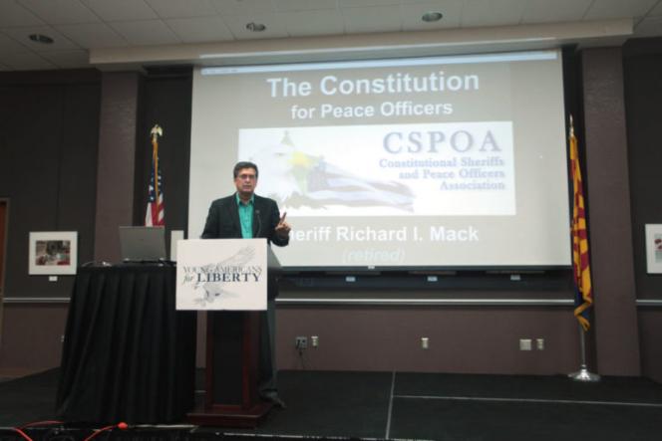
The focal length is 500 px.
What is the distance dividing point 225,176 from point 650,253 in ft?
13.8

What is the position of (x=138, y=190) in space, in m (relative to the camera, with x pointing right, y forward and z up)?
(-2.08, 5.41, 0.32)

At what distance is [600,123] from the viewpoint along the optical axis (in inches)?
189

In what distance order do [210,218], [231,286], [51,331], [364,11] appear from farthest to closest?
[51,331] > [364,11] > [210,218] > [231,286]

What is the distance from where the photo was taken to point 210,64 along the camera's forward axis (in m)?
5.30

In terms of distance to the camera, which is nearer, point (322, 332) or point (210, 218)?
point (210, 218)

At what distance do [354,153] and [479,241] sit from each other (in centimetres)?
148

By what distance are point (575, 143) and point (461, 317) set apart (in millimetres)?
1920

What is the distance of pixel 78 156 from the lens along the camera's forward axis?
5.71 metres

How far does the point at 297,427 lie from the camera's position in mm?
2904

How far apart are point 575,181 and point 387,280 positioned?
6.38 ft

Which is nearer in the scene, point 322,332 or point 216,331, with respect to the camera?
point 216,331

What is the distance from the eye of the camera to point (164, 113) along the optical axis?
555 cm

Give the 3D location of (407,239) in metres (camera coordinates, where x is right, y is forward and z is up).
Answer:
(0.74, 4.87, -0.18)

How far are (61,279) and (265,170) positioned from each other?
264 cm

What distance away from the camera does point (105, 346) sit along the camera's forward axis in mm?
2879

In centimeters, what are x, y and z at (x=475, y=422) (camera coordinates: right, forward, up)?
(88, 308, -124)

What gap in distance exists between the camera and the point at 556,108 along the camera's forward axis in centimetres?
484

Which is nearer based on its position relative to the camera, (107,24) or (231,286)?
(231,286)

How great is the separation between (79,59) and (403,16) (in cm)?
356

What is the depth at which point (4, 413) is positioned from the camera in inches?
128

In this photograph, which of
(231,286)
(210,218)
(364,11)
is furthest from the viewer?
(364,11)

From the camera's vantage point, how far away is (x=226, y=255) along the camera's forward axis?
2748 millimetres
